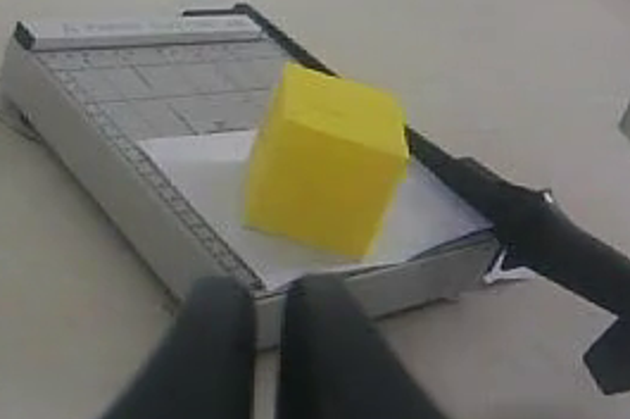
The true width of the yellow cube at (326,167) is 67 mm.
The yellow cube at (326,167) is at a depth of 516 mm.
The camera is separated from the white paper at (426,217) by 586 mm.
